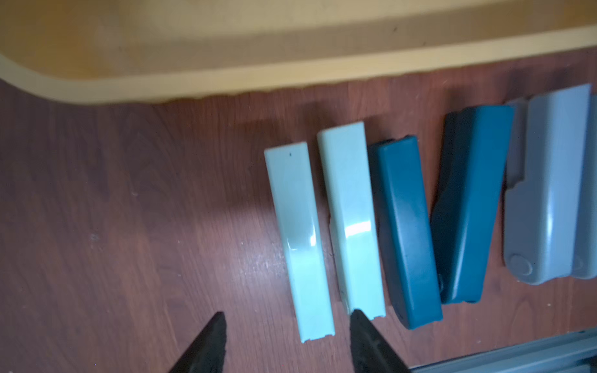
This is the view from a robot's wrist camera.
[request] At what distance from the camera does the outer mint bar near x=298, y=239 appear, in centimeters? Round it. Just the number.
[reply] 14
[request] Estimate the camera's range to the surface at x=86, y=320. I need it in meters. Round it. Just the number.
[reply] 0.17
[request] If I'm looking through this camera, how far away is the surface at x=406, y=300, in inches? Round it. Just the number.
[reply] 6
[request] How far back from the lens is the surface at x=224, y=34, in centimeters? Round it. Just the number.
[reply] 15
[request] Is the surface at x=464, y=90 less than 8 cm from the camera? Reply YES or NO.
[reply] NO.
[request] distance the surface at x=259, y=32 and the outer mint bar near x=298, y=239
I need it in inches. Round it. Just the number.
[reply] 5
